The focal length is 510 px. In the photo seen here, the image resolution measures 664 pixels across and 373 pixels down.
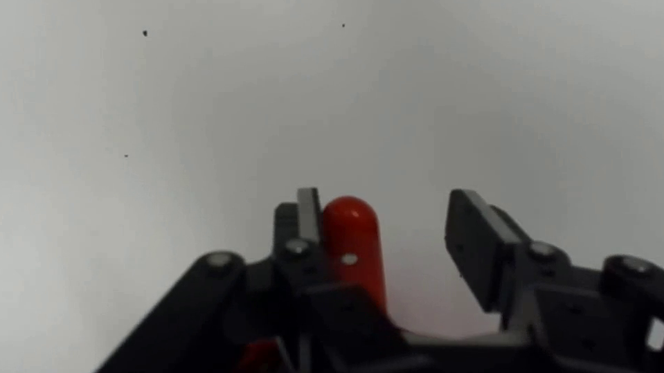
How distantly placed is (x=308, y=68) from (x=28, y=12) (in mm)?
148

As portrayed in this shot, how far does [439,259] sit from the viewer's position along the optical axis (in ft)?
0.762

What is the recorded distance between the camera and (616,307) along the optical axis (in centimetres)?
12.2

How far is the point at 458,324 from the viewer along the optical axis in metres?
0.233

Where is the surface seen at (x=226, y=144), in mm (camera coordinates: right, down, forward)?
(-51, -20, 238)

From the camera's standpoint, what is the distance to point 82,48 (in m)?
0.243

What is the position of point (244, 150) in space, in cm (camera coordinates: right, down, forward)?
(-4.1, -1.7, 23.8)

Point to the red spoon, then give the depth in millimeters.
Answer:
(352,230), 162 millimeters

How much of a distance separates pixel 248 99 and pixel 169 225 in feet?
0.236

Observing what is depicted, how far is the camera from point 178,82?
0.785ft

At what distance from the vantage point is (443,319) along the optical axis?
0.765ft

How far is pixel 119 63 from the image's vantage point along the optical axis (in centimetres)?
24.2

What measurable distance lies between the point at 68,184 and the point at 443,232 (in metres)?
0.183

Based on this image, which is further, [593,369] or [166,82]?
[166,82]

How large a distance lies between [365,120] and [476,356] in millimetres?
149

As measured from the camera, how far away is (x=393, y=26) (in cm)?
23.1

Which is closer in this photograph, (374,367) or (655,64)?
(374,367)
